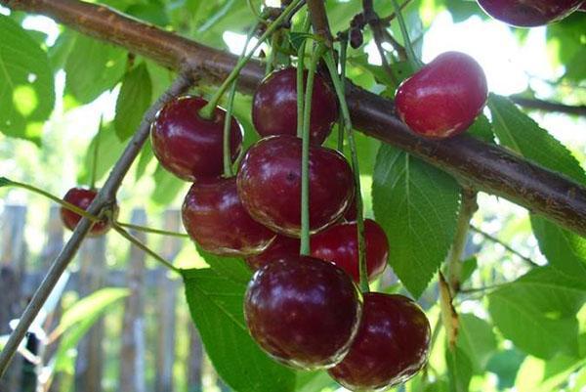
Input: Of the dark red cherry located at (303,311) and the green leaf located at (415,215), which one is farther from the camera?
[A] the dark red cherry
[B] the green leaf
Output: [B] the green leaf
